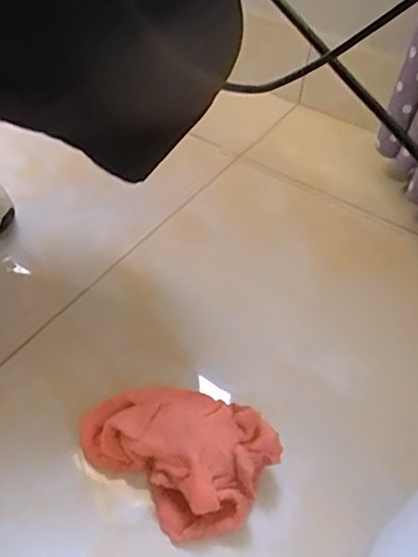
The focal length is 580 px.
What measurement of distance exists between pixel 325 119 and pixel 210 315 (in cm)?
43.0

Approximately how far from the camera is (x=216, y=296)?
73.2 centimetres

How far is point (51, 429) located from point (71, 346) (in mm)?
107

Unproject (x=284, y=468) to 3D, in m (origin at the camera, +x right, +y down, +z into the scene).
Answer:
(0.073, 0.187, 0.561)

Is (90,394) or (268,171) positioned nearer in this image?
(90,394)

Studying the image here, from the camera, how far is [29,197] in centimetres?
81.9

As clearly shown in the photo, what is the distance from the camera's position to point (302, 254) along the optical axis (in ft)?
2.637

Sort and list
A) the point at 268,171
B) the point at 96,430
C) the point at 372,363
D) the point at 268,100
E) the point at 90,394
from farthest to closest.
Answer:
1. the point at 268,100
2. the point at 268,171
3. the point at 372,363
4. the point at 90,394
5. the point at 96,430

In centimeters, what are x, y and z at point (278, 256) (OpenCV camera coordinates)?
(9.4, -2.8, 79.8)

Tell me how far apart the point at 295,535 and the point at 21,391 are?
32.2 centimetres

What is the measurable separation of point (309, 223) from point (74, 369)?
395 mm

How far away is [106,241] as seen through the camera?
797 millimetres

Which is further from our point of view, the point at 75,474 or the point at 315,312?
the point at 315,312

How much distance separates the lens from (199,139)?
886 millimetres

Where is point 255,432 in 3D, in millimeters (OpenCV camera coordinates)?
(42, 142, 526)

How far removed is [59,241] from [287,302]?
32.4 cm

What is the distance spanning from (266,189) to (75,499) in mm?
517

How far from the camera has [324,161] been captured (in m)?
0.918

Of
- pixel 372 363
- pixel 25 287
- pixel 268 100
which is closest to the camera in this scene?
pixel 372 363

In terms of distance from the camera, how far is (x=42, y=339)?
67.4 centimetres

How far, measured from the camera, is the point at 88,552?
0.497 metres

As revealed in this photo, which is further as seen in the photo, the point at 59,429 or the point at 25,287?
the point at 25,287

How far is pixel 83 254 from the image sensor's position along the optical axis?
2.583 ft
